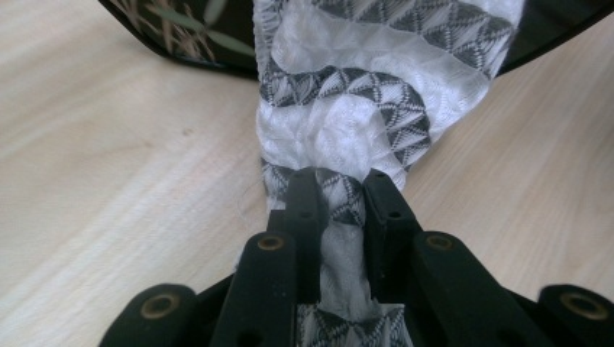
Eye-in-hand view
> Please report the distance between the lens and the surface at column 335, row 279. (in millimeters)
84mm
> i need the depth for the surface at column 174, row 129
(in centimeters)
12cm
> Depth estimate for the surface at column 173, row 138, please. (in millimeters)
123mm
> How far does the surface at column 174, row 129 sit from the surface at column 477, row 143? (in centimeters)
14cm
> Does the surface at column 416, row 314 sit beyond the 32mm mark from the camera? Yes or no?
yes
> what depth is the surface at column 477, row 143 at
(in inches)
6in
